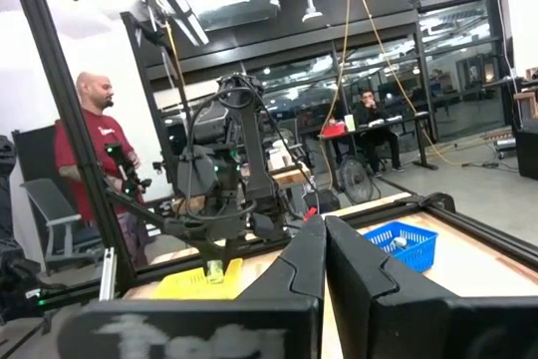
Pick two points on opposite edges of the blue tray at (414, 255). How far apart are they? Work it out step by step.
Physical size ~ 12.4 cm
Edge pixels: (365, 234), (434, 254)
Size in pixels = sqrt((434 - 365)**2 + (254 - 234)**2) = 72 px
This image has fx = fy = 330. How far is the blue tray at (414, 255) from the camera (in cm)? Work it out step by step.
Distance from the camera = focal length * physical size / size in pixels = 330 * 12.4 / 72 = 56.8 cm
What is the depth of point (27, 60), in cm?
331.1
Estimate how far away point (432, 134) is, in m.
4.494
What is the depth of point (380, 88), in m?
4.357
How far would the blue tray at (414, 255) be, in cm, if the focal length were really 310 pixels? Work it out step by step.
Distance from the camera = focal length * physical size / size in pixels = 310 * 12.4 / 72 = 53.4 cm
